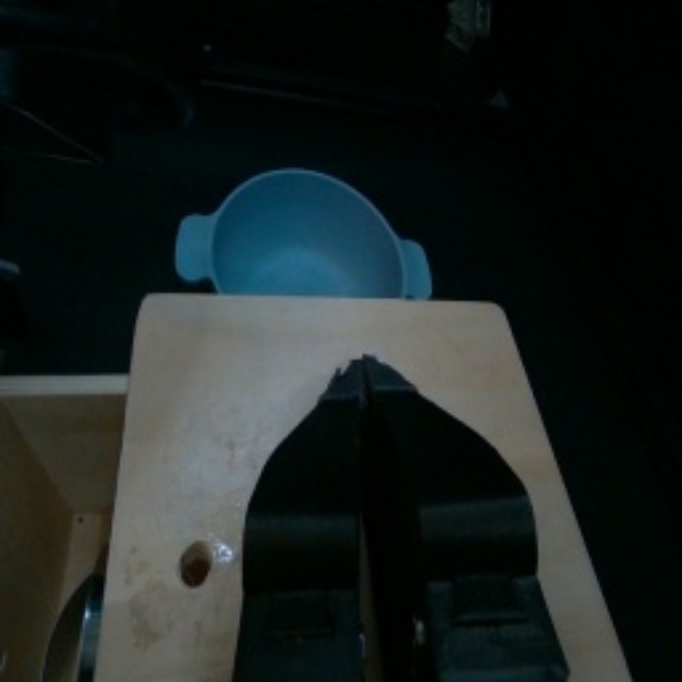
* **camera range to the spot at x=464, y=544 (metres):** 0.071
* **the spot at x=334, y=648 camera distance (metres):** 0.066
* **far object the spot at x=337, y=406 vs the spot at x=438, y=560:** spot at x=337, y=406
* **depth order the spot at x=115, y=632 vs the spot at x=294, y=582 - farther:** spot at x=115, y=632
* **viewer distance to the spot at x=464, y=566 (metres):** 0.072
